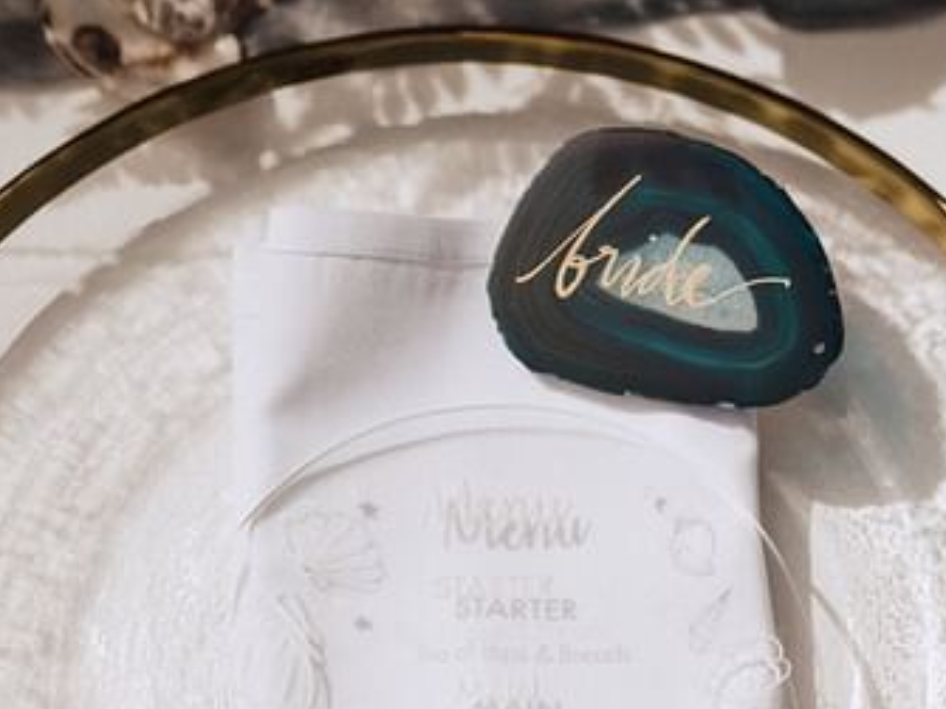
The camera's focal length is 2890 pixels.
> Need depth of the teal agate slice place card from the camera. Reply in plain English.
Looks like 26.8 in.
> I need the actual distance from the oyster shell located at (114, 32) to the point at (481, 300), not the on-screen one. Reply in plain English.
The distance is about 5.2 in.
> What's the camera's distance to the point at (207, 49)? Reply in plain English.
I'd say 29.3 in.
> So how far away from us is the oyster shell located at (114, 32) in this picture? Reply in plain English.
Maybe 29.2 in.
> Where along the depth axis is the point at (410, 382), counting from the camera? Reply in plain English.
Close to 27.0 in.
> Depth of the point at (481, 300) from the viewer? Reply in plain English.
27.1 in, roughly.
